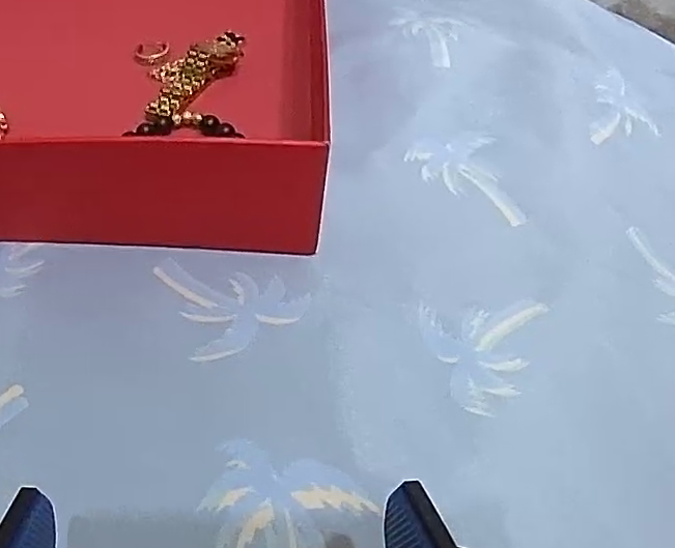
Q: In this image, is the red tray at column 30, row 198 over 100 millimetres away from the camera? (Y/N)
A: Y
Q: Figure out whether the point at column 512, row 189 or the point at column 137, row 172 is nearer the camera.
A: Weighing the point at column 137, row 172 against the point at column 512, row 189 for camera distance, the nearer is the point at column 137, row 172.
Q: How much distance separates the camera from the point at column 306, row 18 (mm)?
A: The distance between the camera and the point at column 306, row 18 comes out to 322 millimetres.
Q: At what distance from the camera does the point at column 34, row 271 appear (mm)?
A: The point at column 34, row 271 appears at a camera distance of 200 millimetres.
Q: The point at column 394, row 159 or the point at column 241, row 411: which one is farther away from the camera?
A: Ranking the point at column 394, row 159 and the point at column 241, row 411 by depth, the farther comes out as the point at column 394, row 159.
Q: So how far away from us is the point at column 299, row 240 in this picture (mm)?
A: The distance from the camera to the point at column 299, row 240 is 214 millimetres.
